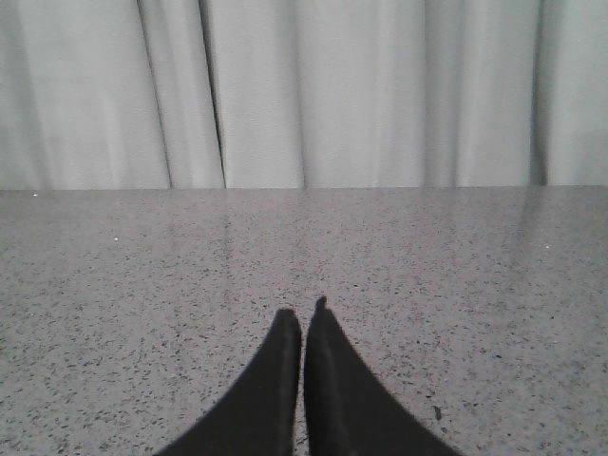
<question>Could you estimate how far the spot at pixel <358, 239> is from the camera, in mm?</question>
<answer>454</answer>
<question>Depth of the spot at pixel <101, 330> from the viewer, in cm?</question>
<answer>31.9</answer>
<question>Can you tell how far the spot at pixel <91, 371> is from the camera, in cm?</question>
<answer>27.7</answer>
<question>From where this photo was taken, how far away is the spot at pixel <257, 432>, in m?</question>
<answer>0.065</answer>
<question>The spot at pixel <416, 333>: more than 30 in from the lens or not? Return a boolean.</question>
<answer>false</answer>
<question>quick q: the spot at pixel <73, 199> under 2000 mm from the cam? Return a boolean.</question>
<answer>true</answer>
